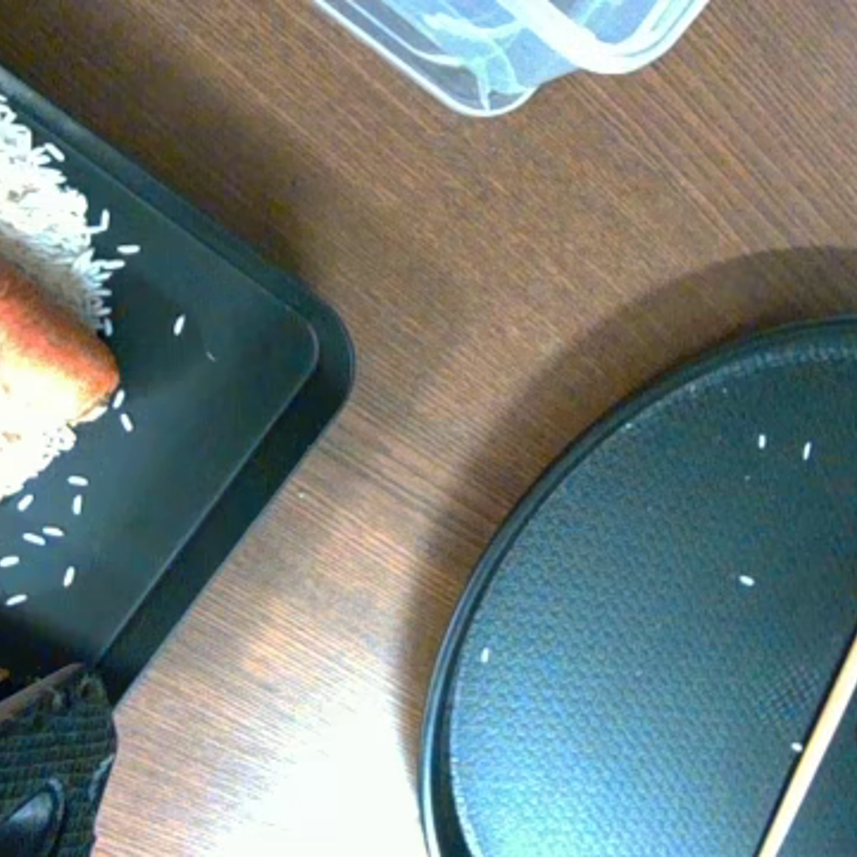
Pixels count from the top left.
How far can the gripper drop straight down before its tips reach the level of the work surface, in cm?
20.6
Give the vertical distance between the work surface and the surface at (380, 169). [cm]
0.0
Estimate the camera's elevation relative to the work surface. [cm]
28.9
